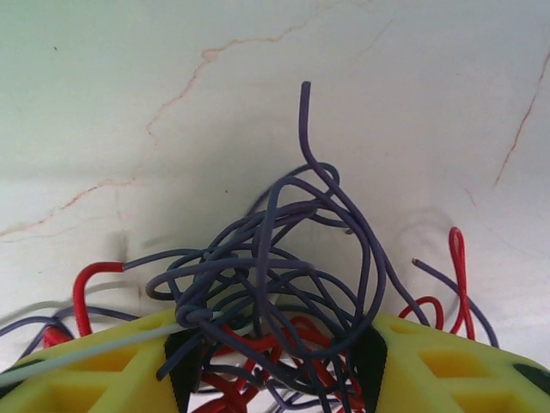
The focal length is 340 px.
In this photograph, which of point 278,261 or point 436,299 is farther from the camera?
point 436,299

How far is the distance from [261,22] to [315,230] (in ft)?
0.216

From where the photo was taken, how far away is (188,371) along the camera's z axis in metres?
0.086

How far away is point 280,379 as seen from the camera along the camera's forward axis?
9.1 centimetres

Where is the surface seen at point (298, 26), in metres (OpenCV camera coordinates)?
(0.008, -0.055, 0.103)

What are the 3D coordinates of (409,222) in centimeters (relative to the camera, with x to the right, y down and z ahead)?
(4.5, 0.5, 11.1)

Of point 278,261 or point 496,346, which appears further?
point 496,346

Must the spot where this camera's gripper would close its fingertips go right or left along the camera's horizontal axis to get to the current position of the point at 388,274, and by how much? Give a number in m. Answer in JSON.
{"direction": "right", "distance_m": 0.036}

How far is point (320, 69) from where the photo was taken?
0.104 metres

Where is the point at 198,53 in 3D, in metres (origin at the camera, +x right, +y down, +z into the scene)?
(-0.023, -0.046, 0.101)

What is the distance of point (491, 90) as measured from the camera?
11.0cm

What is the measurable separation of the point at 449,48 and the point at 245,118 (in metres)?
0.070

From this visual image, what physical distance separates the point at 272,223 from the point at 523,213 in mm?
89

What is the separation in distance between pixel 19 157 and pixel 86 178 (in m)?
0.020

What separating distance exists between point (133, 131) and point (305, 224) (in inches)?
2.35

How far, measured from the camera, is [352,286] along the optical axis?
4.35 inches

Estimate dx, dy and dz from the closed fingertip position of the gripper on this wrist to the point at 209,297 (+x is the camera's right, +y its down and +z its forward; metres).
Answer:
(-0.021, -0.006, 0.009)

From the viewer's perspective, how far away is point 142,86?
0.100m

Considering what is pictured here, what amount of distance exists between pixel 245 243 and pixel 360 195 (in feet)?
0.130

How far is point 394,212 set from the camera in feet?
0.361

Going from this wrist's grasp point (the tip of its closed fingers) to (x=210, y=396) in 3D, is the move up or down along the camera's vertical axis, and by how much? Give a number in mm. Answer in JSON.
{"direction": "down", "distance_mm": 29}

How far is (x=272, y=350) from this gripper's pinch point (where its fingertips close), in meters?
0.007

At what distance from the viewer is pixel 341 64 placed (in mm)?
105

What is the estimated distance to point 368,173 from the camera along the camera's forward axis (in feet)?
0.355
